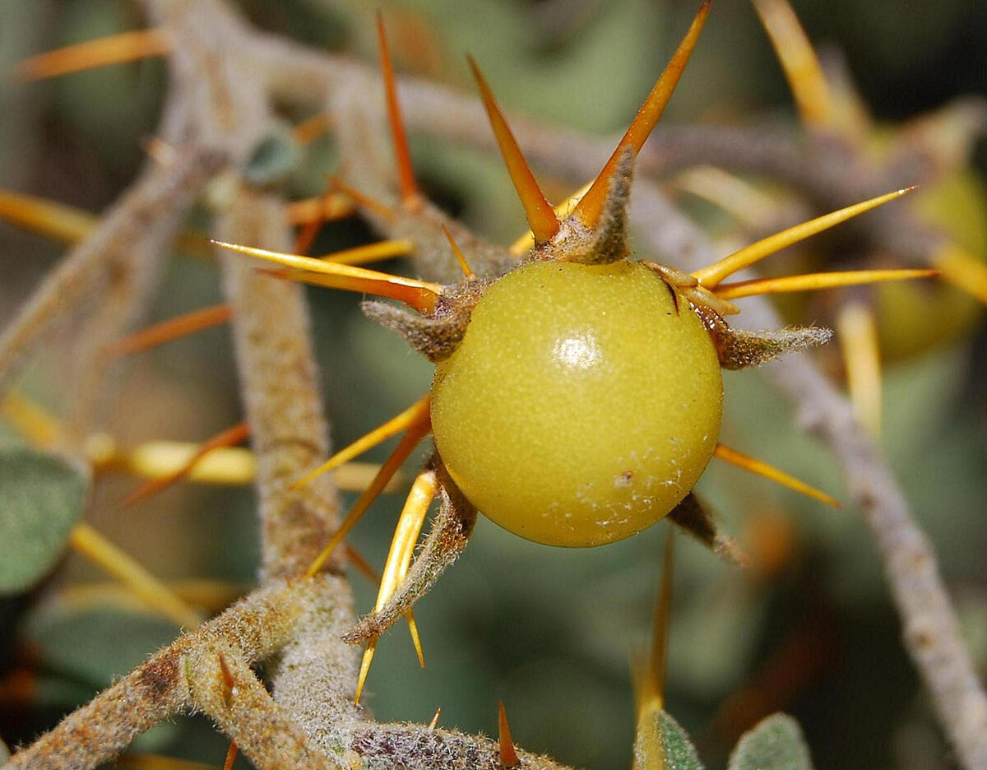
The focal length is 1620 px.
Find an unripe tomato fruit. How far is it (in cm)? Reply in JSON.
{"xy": [577, 403], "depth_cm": 8.9}
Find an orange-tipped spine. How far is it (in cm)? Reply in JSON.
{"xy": [346, 276], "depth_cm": 9.5}
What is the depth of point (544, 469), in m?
0.089
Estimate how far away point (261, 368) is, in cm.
12.3
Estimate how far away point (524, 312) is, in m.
0.092
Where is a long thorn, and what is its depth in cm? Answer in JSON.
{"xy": [401, 558], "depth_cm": 9.7}
